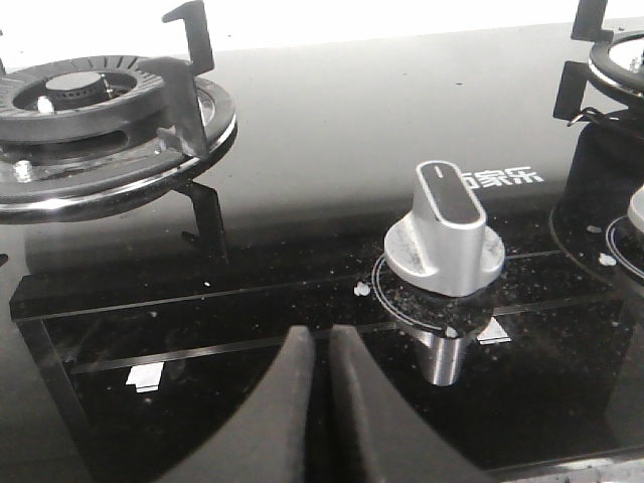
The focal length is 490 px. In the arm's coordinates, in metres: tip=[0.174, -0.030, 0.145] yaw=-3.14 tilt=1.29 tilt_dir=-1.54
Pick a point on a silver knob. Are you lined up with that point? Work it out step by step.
Silver knob: pixel (445, 240)
Spot straight below the gripper: (328, 445)
Gap right in the image: about 0.040 m
Gap up in the image: about 0.051 m
Image right, in the arm's axes = (cos(yaw), sin(yaw)) = (cos(-3.14), sin(-3.14)) = (-1.000, -0.002)
Image up, in the arm's axes = (-sin(yaw), cos(yaw)) = (0.002, -1.000)
Move = gap right * image right + gap up * image up = 0.040 * (-1.000, -0.002) + 0.051 * (0.002, -1.000) = (-0.040, -0.051) m
Goal = tip + move = (0.174, -0.030) + (-0.040, -0.051) = (0.134, -0.081) m
Distance to move = sqrt((-0.040)^2 + (-0.051)^2) = 0.065 m
Lined up (within 0.02 m)? 0.065 >= 0.02, so no
